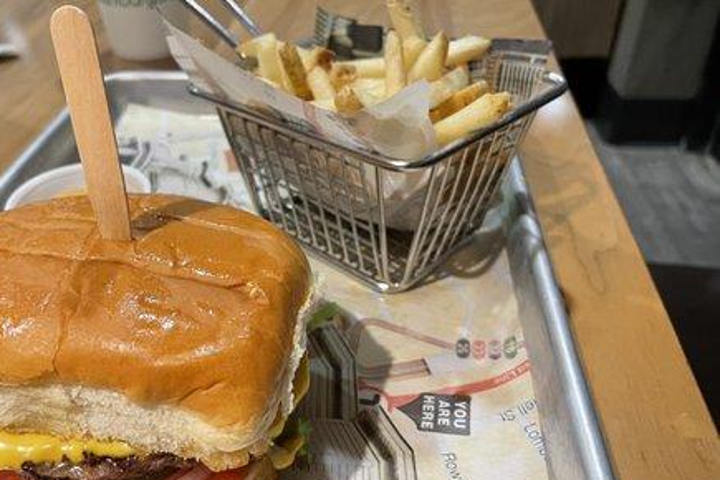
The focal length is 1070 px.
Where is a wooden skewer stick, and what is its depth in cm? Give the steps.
Position in the image: (91, 120)
Endpoints: (65, 7), (118, 239)
Apparent size = sqrt((118 - 65)^2 + (239 - 7)^2) = 238 px
True size ≈ 6.6 cm
Depth = focal length * true size / apparent size = 1070 * 6.6 / 238 = 29.7 cm
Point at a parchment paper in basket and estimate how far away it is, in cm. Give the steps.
Position in the image: (355, 131)
Endpoints: (169, 45), (441, 168)
Apparent size = sqrt((441 - 169)^2 + (168 - 45)^2) = 299 px
True size ≈ 9.8 cm
Depth = focal length * true size / apparent size = 1070 * 9.8 / 299 = 35.1 cm
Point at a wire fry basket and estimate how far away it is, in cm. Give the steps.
Position in the image: (364, 181)
Endpoints: (192, 91), (490, 201)
Apparent size = sqrt((490 - 192)^2 + (201 - 91)^2) = 318 px
True size ≈ 11.5 cm
Depth = focal length * true size / apparent size = 1070 * 11.5 / 318 = 38.7 cm
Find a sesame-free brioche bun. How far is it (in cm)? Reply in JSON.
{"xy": [111, 325], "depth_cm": 28.7}
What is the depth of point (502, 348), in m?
0.365
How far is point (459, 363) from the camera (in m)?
0.362
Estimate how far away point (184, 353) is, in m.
0.285
